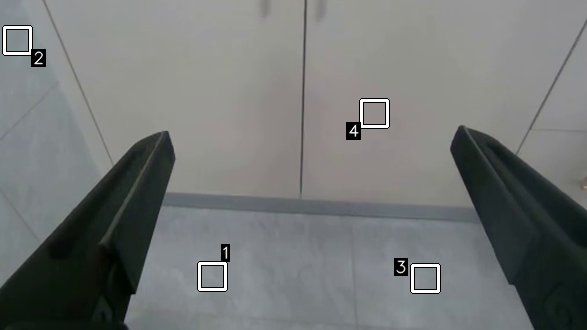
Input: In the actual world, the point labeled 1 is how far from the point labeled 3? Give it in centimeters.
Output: Approximately 47.6 cm.
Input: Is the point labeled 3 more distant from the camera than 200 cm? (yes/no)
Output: No.
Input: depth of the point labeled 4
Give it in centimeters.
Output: 68.1 cm or so.
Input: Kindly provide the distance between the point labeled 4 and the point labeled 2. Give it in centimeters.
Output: roughly 57.5 cm
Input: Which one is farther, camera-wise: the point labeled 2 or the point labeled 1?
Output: The point labeled 1, I'd say.
